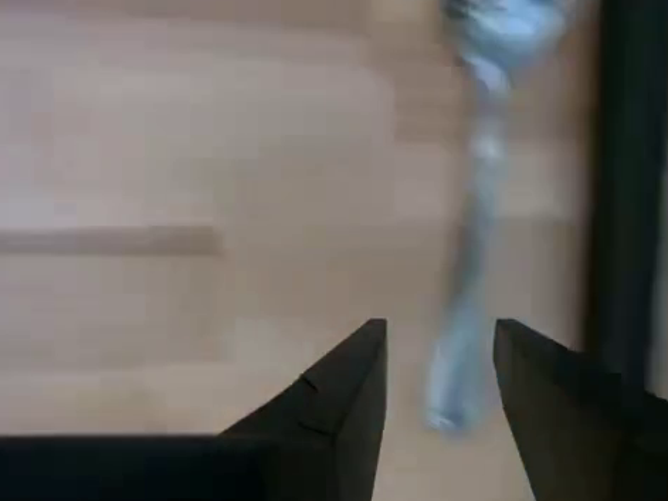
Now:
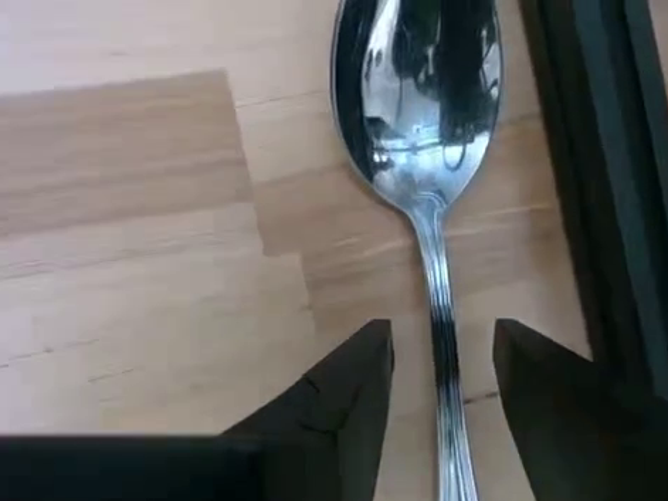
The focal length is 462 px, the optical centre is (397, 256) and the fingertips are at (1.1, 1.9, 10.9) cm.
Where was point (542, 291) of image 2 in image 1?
[570, 158]
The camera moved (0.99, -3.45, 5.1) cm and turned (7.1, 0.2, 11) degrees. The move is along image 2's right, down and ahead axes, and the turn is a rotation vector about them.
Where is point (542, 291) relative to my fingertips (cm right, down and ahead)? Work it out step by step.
In image 1: (570, 158)
Lens distortion: small
Corrected for the turn = (570, 158) rotated by (-7.1, -0.2, -11) degrees = (548, 186)
Shift in y = 186 − 291 = -105 px
Pixels from centre = 186 − 256 = -70 px
Depth = (focal length × move down − pixels from centre × move ahead) ÷ shift = (462 × (-3.45) − (-70) × 5.1) ÷ (-105) = (-1593.9 − (-357)) ÷ (-105) = -1236.9 ÷ (-105) = 11.8 cm
Right of the camera = (x − centre x) × depth ÷ focal length = (542 − 397) × 11.8 ÷ 462 = 3.7 cm
Down from the camera = (y − centre y) × depth ÷ focal length = (291 − 256) × 11.8 ÷ 462 = 0.9 cm
Offset = (right, down, depth) − fingertips = (3.7, 0.9, 11.8) − (1.1, 1.9, 10.9) = (2.6, -1.0, 0.9) cm
Between the fingers? maybe
